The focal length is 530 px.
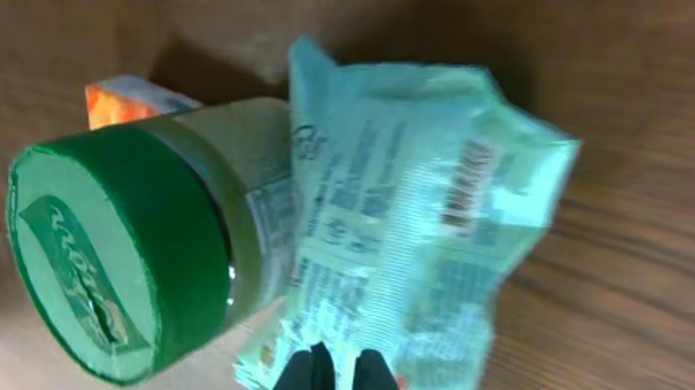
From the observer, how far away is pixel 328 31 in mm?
170

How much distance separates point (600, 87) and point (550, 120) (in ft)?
0.05

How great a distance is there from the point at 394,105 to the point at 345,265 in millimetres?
43

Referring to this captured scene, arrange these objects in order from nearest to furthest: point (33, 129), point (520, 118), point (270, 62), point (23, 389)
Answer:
1. point (520, 118)
2. point (270, 62)
3. point (33, 129)
4. point (23, 389)

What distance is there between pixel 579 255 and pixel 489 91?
5.4cm

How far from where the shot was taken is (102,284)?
126 mm

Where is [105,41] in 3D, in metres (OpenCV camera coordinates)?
(-0.111, -0.071, 0.234)

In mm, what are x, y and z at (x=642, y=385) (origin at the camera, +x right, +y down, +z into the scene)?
(81, 52, 146)

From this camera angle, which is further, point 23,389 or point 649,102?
point 23,389

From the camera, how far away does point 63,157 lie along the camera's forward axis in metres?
0.12

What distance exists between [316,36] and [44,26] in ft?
0.56

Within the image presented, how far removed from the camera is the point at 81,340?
14.1 centimetres

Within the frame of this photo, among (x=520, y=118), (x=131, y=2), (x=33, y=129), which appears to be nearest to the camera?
(x=520, y=118)

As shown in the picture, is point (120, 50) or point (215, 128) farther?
point (120, 50)

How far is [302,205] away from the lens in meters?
0.14

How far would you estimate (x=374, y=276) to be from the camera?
0.450 ft

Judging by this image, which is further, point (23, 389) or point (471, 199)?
point (23, 389)

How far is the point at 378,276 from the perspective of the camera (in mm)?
137

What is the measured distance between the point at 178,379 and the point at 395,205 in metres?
0.20

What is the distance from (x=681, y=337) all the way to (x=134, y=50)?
0.22 meters

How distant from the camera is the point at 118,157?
123mm

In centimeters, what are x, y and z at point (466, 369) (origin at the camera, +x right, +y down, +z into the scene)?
(3.4, 5.0, 15.1)

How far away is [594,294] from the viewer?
146 mm
